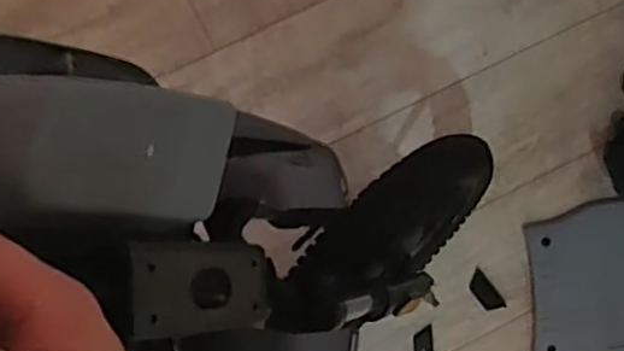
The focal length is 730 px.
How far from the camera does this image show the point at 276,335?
634mm

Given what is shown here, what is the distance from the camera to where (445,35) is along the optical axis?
1134 mm

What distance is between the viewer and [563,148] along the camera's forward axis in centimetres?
115.5

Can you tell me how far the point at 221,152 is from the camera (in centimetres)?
53.9

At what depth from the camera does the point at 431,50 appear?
1136 millimetres

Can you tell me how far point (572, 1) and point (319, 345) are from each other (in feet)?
2.497

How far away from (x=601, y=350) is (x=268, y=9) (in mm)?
801

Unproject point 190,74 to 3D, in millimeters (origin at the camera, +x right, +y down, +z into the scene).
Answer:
(-178, -151, 1140)

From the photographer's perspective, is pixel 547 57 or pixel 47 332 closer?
pixel 47 332

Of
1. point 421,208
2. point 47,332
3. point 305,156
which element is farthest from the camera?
point 421,208

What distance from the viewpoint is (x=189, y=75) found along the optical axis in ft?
3.740

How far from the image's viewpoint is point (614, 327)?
1.211m

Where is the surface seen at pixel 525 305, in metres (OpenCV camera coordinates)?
(0.361, 0.220, 1.198)

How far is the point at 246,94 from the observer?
114.4 cm

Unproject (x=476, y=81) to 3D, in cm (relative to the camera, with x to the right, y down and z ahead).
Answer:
(26.0, -14.9, 114.1)

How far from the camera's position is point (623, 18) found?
1130mm

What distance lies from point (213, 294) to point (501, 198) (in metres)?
0.857

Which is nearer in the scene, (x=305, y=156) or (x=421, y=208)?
(x=305, y=156)

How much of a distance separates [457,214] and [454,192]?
0.070m

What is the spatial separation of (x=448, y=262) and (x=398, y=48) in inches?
13.99

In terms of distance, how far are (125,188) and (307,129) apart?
0.715 metres

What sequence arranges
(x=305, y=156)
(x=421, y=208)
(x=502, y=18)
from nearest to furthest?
(x=305, y=156) → (x=421, y=208) → (x=502, y=18)

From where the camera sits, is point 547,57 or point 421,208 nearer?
point 421,208
